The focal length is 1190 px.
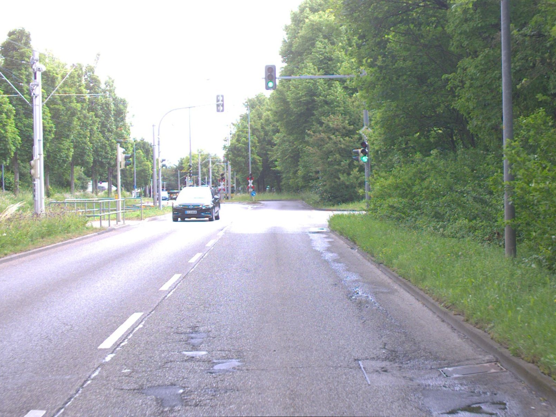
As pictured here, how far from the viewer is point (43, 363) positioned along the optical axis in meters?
10.3

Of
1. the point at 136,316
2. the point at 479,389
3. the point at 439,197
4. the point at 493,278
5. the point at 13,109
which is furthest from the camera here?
the point at 13,109

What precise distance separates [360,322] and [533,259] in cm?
433

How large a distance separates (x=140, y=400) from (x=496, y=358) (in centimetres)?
356

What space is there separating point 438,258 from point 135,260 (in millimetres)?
7692

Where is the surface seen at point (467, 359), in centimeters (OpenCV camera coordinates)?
(171, 134, 1070)

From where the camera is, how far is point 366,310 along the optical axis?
14.7 meters

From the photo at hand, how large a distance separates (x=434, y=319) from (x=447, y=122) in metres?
28.9

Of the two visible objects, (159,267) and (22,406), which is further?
(159,267)

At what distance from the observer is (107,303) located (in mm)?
15443

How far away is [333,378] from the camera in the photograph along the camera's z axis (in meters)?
9.46

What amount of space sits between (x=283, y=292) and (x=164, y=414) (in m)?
9.07

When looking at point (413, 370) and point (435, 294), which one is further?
point (435, 294)

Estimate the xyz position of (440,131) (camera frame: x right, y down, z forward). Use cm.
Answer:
(584, -277, 4280)

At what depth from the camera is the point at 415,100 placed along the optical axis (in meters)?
30.5

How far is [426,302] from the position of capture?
1558cm

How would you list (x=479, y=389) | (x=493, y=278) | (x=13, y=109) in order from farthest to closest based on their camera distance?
(x=13, y=109)
(x=493, y=278)
(x=479, y=389)

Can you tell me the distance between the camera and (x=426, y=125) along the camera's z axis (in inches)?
1465

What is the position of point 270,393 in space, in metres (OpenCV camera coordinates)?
(-0.06, 1.37, 8.87)

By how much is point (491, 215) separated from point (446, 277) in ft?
25.6

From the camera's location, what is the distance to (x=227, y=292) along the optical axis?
17091 millimetres

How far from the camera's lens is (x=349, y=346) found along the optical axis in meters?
11.5
